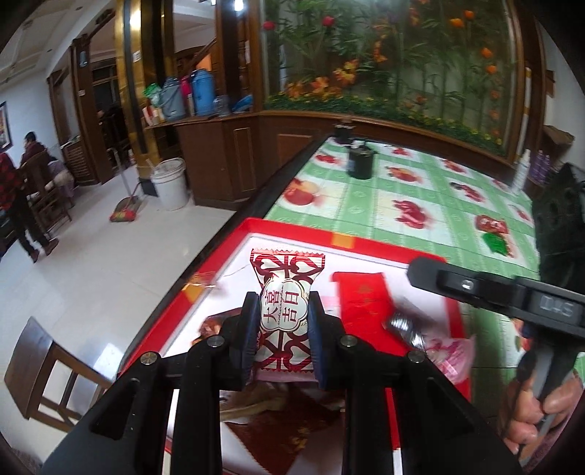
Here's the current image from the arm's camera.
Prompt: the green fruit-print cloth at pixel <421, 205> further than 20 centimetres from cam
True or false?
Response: True.

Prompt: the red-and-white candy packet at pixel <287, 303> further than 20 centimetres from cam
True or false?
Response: False.

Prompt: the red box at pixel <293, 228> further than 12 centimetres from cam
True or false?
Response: True.

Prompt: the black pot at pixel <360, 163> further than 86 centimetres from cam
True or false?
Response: False.

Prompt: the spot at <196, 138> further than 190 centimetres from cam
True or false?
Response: False.

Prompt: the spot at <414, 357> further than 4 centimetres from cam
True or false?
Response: True.

